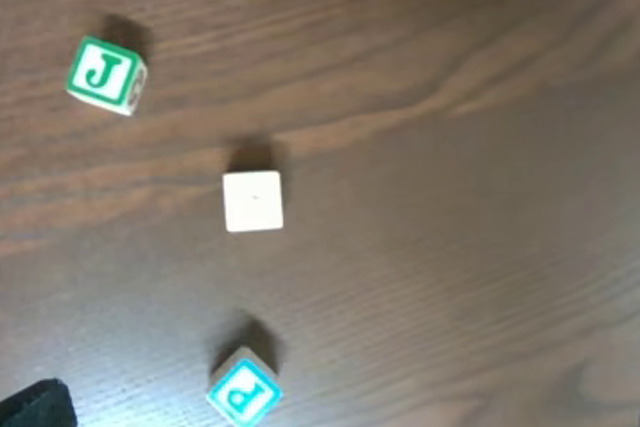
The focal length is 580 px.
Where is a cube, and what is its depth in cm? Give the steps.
Position in the image: (244, 393)
Edges: (220, 413), (267, 366)
Span in the image = √((267 - 220)² + (413 - 366)²) = 66 px
Real span ≈ 3.4 cm
Distance = focal length · real span / span in the image = 580 · 3.4 / 66 = 29.9 cm
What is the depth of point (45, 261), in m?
0.322
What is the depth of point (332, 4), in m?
0.352
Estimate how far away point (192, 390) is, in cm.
33.8
